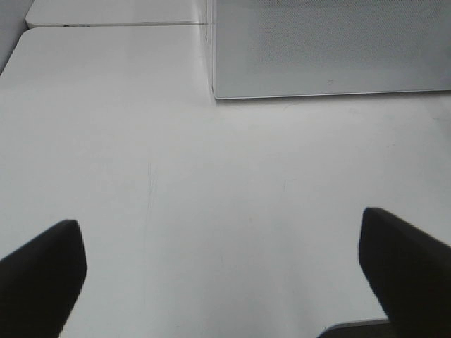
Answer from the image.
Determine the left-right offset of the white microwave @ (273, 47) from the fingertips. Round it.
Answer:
right by 7cm
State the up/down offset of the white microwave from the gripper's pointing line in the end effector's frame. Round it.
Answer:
up by 4cm
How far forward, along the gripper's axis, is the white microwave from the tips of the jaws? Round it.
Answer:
about 39cm
